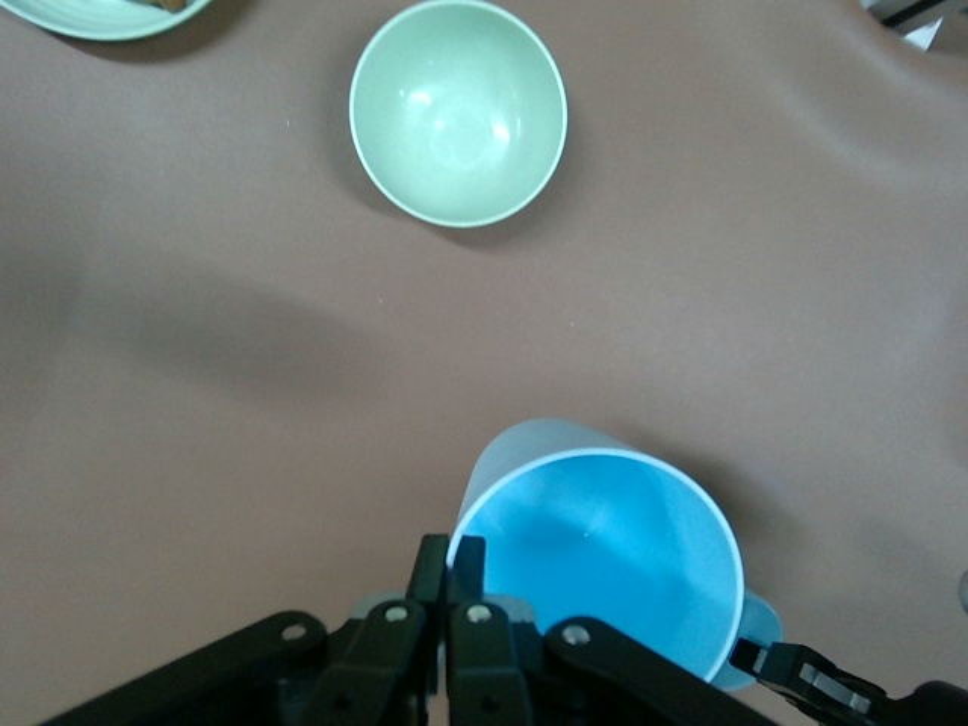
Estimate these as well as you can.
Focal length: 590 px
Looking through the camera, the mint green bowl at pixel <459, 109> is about 39.9 cm away.
